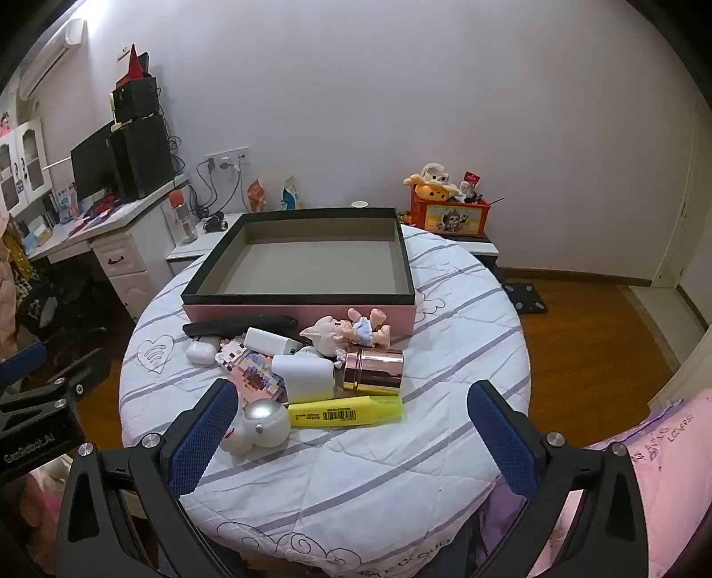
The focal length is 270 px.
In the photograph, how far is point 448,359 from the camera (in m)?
0.282

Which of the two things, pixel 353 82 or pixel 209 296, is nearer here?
pixel 209 296

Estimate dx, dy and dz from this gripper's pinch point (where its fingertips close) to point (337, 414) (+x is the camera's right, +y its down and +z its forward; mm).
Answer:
(-12, 60, 101)

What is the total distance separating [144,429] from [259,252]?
13.50 inches

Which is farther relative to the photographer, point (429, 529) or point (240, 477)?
point (240, 477)

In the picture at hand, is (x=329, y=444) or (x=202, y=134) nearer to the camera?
(x=329, y=444)

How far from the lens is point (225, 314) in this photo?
307 millimetres

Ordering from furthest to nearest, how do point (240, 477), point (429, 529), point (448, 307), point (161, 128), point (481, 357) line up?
point (161, 128) > point (448, 307) > point (481, 357) > point (240, 477) > point (429, 529)

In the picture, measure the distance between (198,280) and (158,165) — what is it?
43.69 inches

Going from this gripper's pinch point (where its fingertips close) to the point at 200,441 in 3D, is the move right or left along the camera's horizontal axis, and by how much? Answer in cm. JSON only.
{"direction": "left", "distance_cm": 4.9}

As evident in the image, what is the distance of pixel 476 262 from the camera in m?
0.420

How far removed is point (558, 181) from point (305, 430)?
1.686 m

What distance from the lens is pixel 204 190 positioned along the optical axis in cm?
121.0

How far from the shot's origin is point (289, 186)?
111.9cm

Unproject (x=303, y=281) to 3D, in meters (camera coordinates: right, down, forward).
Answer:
(-0.068, -0.034, 0.392)

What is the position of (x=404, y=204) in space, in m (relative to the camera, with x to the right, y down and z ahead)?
(0.270, -0.501, 1.288)

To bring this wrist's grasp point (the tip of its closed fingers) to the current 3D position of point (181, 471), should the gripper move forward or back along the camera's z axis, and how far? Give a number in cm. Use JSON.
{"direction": "back", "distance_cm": 7.2}

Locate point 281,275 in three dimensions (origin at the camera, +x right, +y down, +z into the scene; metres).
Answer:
(-0.104, -0.045, 0.407)

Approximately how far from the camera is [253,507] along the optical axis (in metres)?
0.172

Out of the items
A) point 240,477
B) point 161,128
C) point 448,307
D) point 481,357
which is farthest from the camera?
point 161,128

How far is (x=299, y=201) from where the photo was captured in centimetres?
124.7

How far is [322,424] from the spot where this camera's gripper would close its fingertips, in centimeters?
12.7

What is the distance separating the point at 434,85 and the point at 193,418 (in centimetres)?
135.1

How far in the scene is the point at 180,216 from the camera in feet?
3.332

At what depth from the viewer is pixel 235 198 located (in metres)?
1.257

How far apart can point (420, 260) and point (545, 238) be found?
146.9 centimetres

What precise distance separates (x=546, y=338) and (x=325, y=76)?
64.84 inches
